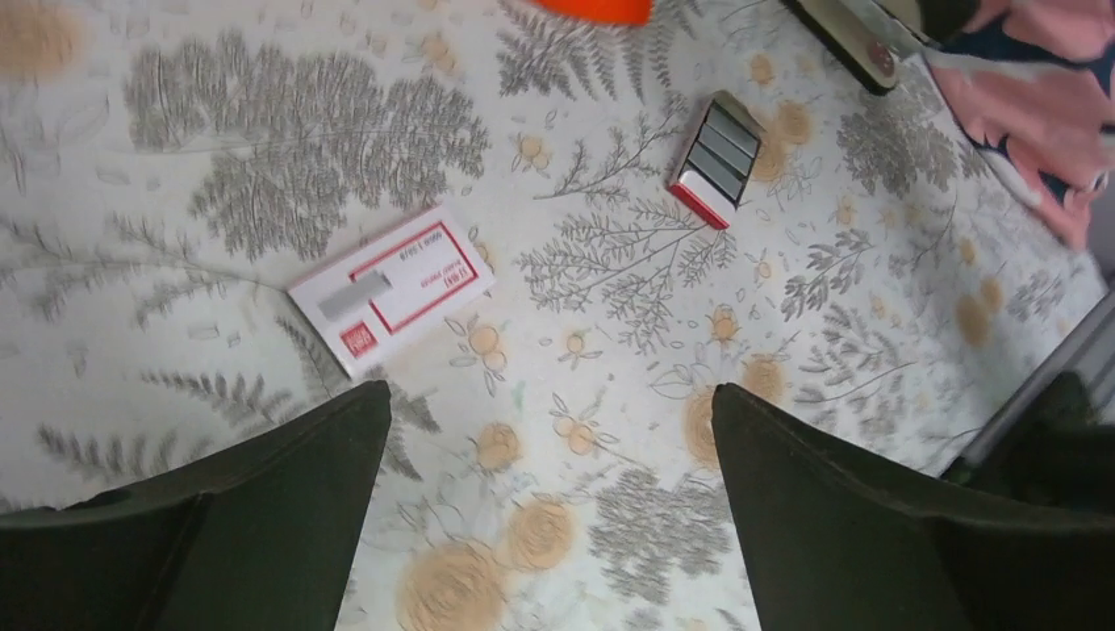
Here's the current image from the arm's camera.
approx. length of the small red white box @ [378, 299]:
6.6 centimetres.
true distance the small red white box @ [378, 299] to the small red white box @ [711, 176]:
18.8 centimetres.
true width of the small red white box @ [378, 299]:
3.9 centimetres.
